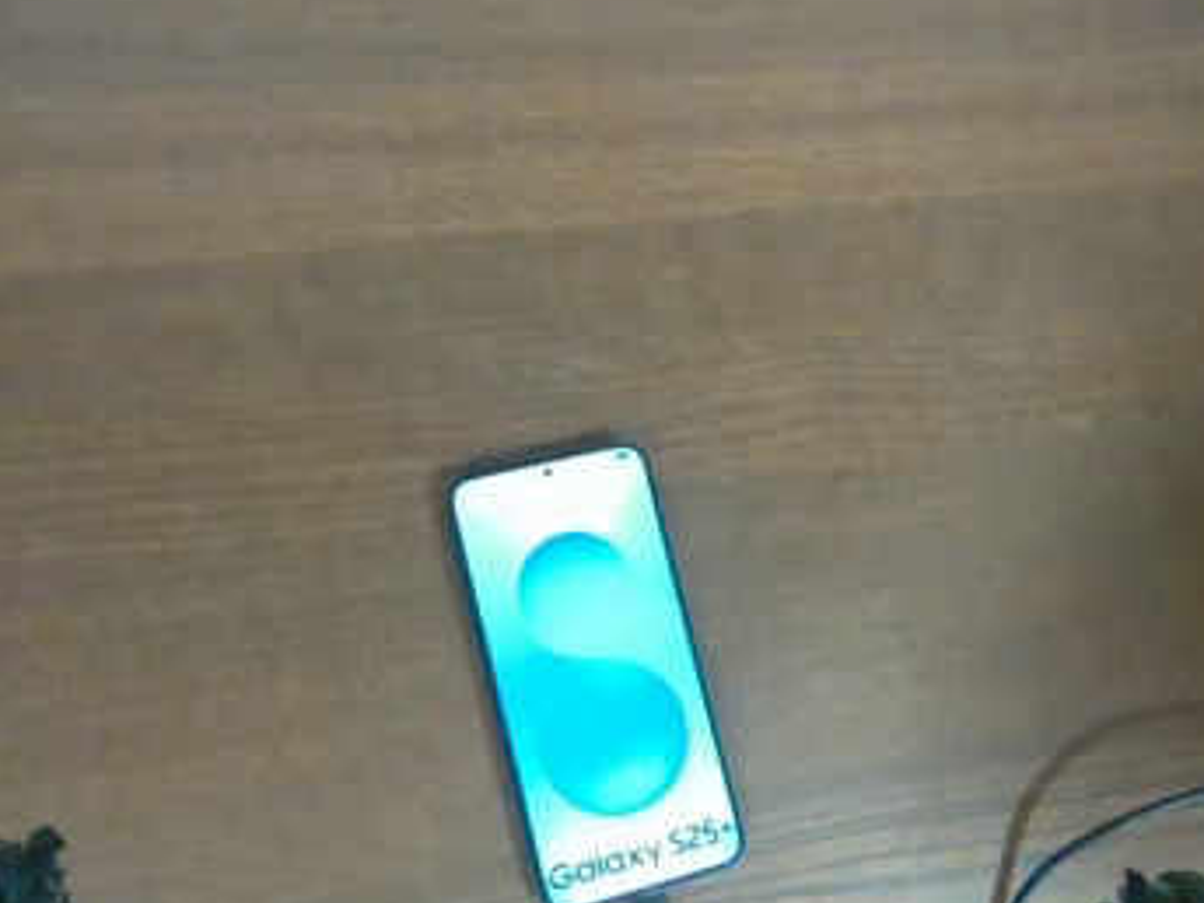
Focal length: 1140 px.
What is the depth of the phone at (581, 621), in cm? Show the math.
True span ≈ 15.8 cm
Endpoints: (541, 460), (648, 887)
Span in pixels = √((648 − 541)² + (887 − 460)²) = 440 px
Distance from the camera = focal length × true span ÷ span in pixels = 1140 × 15.8 ÷ 440 = 40.9 cm
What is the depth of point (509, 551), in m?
0.408
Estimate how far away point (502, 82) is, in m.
0.442
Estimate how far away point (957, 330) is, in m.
0.470
